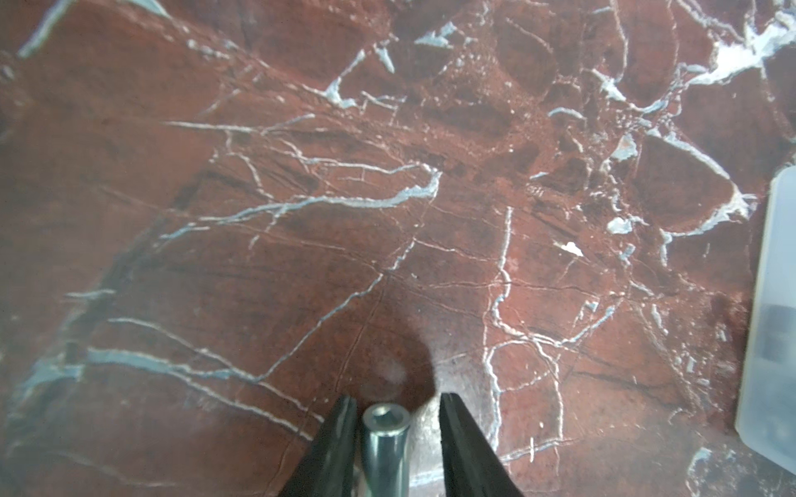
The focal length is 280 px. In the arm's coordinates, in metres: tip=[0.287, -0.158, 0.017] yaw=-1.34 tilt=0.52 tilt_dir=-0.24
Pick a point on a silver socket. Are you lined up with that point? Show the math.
Silver socket: pixel (384, 433)
Going straight down, the gripper lands at: (397, 404)
Gap right in the picture ≈ -0.006 m
Gap up in the picture ≈ -0.005 m
Picture right, in the arm's axes = (cos(yaw), sin(yaw)) = (cos(-1.34), sin(-1.34)) = (0.229, -0.973)
Picture up, in the arm's axes = (-sin(yaw), cos(yaw)) = (0.973, 0.229)
Move = gap right × picture right + gap up × picture up = -0.006 × (0.229, -0.973) + (-0.005) × (0.973, 0.229) = (-0.006, 0.005) m
Target = tip + move = (0.287, -0.158) + (-0.006, 0.005) = (0.281, -0.153) m
Distance to move = √((-0.006)² + 0.005²) = 0.008 m
Lined up (within 0.02 m)? 0.008 < 0.02, so yes
